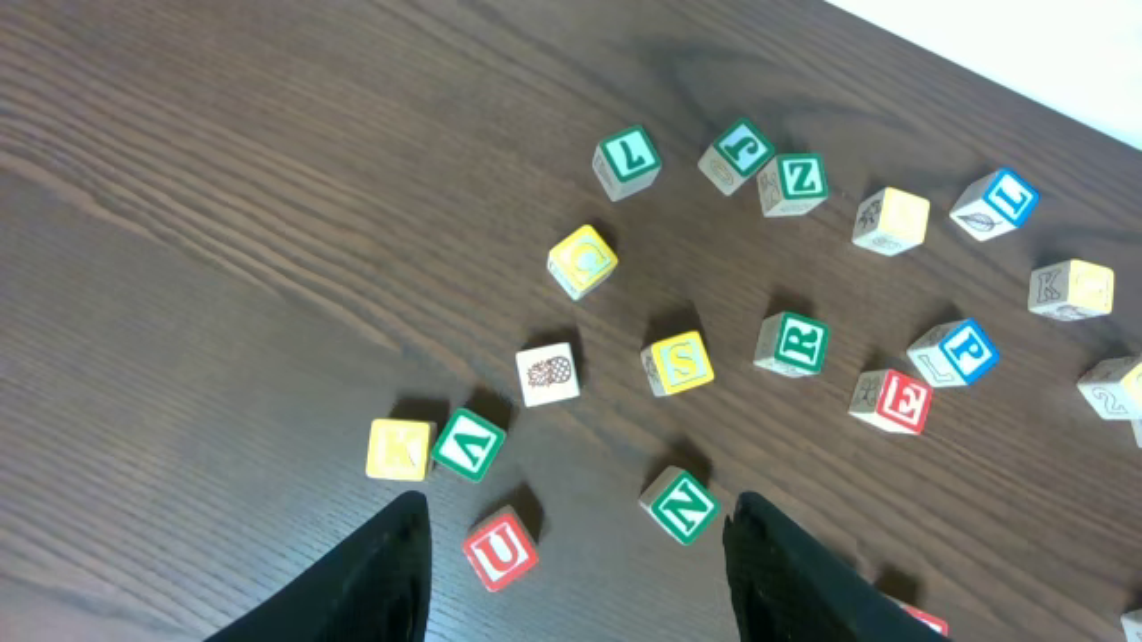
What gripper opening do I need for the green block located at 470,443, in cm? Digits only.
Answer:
2.9
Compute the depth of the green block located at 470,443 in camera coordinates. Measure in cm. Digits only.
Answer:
30.9
